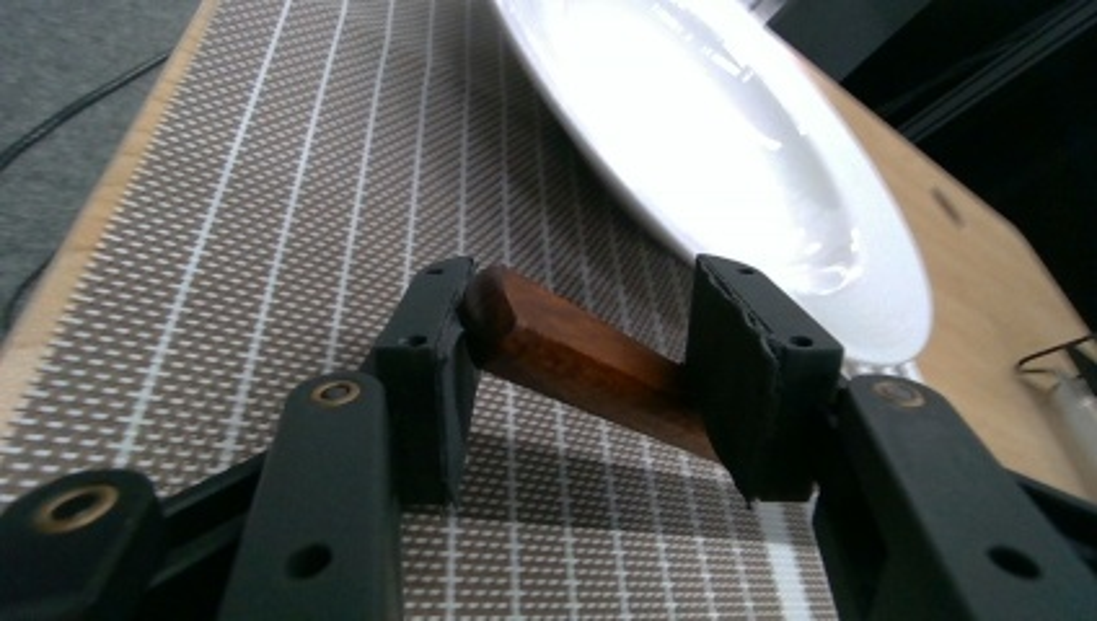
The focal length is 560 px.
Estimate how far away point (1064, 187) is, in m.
1.259
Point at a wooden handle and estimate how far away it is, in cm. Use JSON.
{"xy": [542, 342], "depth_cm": 8.3}
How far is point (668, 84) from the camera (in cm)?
24.1
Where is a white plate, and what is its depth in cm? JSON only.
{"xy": [694, 112], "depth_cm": 24.3}
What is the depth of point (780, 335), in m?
0.076
